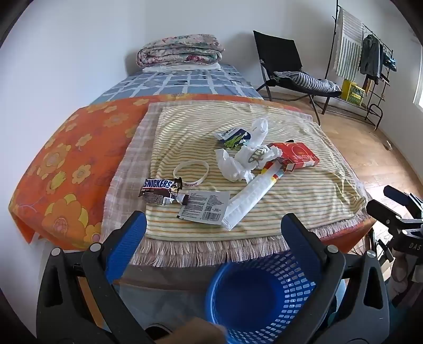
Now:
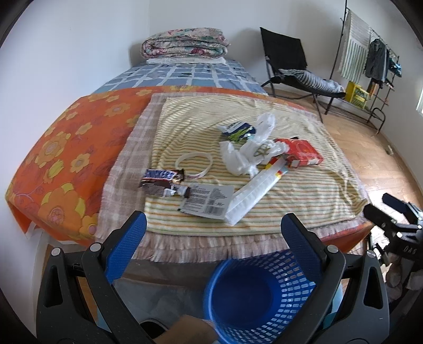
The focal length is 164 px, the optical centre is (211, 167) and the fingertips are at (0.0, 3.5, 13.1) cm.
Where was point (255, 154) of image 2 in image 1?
[250, 160]
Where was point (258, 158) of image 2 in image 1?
[253, 164]
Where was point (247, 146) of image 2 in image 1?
[242, 153]
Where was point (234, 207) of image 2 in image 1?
[231, 212]
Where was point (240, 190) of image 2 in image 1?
[236, 196]
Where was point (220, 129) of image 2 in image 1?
[216, 136]
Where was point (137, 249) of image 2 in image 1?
[139, 255]
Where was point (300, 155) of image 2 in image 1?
[295, 158]
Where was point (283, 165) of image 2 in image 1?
[279, 169]
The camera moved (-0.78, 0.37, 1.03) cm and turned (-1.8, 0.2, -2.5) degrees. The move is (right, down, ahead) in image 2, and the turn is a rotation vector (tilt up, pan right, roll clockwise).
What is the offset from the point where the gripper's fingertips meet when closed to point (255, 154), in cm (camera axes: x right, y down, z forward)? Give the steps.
In image 1: (250, 160)
Lens distortion: small
Corrected for the turn = (250, 160) rotated by (1.8, -0.2, 2.5) degrees = (250, 157)
Shift in x = 250 - 255 = -5 px, too small to triangulate
Estimated depth: about 27.3 cm
Right of the camera: about 7.5 cm
Down from the camera: about -2.2 cm
Offset = (right, down, depth) - fingertips = (7.5, -2.2, 27.3) - (0.0, 3.5, 13.1) = (7.5, -5.7, 14.2) cm
Between the fingers? no
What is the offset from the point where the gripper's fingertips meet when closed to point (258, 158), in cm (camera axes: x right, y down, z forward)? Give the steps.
In image 1: (253, 164)
Lens distortion: small
Corrected for the turn = (253, 164) rotated by (1.8, -0.2, 2.5) degrees = (253, 161)
Shift in x = 253 - 258 = -5 px, too small to triangulate
Estimated depth: about 27.4 cm
Right of the camera: about 8.1 cm
Down from the camera: about -1.4 cm
Offset = (right, down, depth) - fingertips = (8.1, -1.4, 27.4) - (0.0, 3.5, 13.1) = (8.1, -4.9, 14.3) cm
Between the fingers? no
